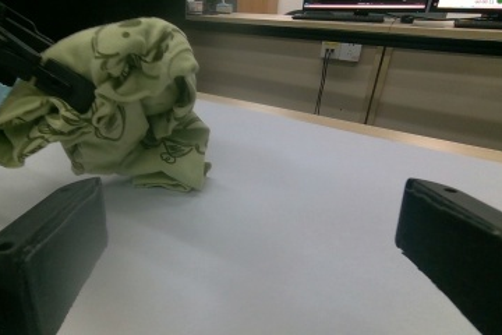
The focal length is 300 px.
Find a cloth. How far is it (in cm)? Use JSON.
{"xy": [137, 137], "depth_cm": 25.5}
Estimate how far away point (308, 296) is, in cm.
19.1
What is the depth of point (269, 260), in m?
0.217
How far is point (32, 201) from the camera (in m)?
0.276
